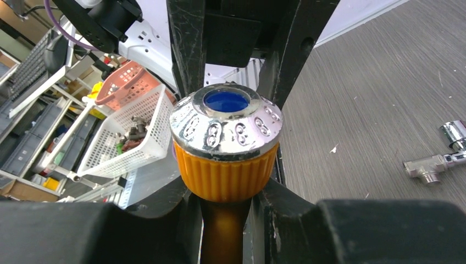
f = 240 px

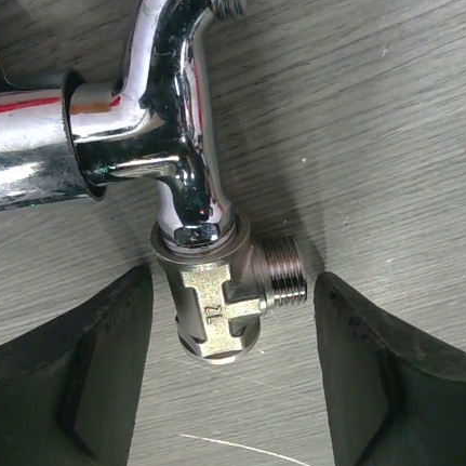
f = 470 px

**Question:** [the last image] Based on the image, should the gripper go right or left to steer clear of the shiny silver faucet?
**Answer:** Right.

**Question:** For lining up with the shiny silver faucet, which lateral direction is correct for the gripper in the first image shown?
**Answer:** Right.

